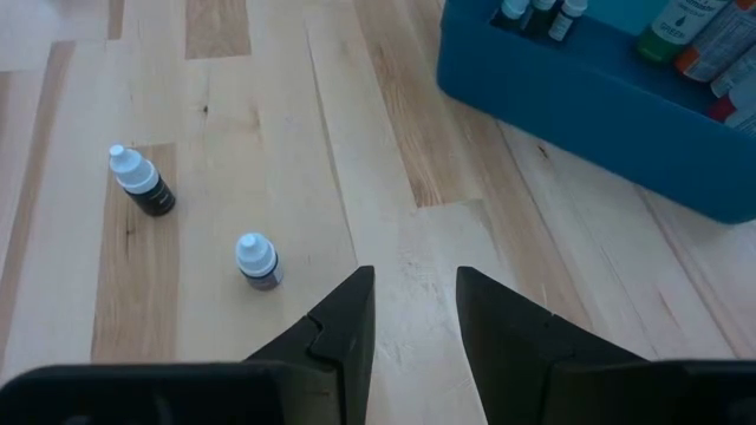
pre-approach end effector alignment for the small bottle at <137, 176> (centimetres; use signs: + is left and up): (12.8, 0.8)
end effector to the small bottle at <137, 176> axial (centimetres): 8.4
